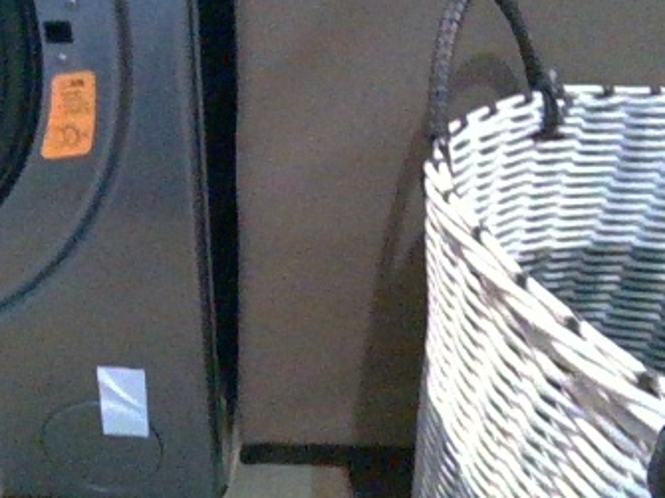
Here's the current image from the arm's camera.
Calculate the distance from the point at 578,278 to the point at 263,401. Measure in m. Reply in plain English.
My estimate is 0.261 metres.
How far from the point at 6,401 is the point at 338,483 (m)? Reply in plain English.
I get 0.312 metres.
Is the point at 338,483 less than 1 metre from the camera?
Yes
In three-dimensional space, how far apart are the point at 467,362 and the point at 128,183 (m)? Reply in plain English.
About 0.285 metres apart.
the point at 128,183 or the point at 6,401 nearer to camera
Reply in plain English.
The point at 128,183, I think.
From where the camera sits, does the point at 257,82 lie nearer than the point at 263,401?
Yes
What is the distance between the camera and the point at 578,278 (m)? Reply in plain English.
Depth: 0.587 metres.
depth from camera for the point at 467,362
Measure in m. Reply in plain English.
Looks like 0.355 metres.
